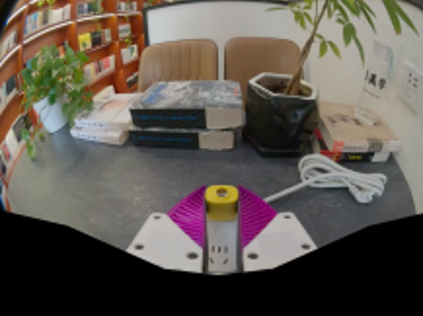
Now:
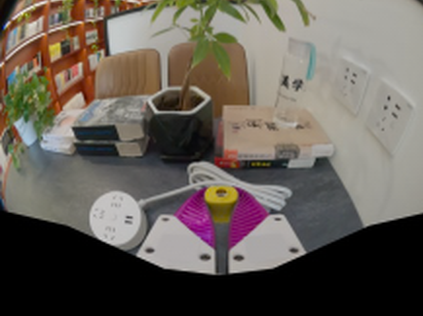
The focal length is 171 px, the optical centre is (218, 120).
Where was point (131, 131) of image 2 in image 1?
[226, 117]
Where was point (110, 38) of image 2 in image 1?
[149, 29]
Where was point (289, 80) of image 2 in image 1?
[376, 79]
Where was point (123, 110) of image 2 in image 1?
[208, 93]
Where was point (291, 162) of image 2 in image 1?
[375, 156]
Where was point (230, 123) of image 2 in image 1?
[326, 117]
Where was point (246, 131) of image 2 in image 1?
[341, 125]
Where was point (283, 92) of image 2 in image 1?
[370, 90]
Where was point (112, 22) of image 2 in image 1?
[152, 13]
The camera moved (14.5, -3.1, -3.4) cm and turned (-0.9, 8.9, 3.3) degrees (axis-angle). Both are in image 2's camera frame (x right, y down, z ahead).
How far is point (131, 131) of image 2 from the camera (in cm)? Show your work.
Same point in image 1: (226, 117)
Lens distortion: too large to triangulate
Estimated depth ≈ 31.0 cm
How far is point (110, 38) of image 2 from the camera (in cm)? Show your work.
Same point in image 1: (149, 29)
Lens distortion: too large to triangulate
Estimated depth ≈ 112.1 cm
